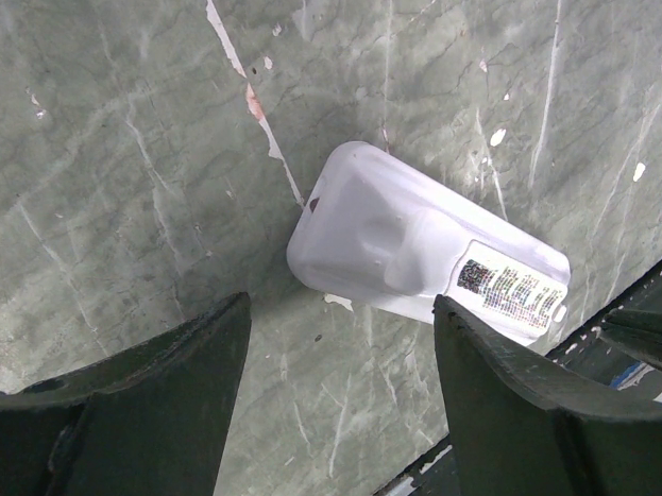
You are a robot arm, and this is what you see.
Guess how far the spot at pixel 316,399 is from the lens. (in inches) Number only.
7.2
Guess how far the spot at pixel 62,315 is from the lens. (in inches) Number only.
5.2
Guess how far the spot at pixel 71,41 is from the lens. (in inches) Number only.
4.4
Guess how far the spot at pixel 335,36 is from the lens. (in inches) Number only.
5.4
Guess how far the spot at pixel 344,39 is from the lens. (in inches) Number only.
5.5
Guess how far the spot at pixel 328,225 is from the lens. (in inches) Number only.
5.5
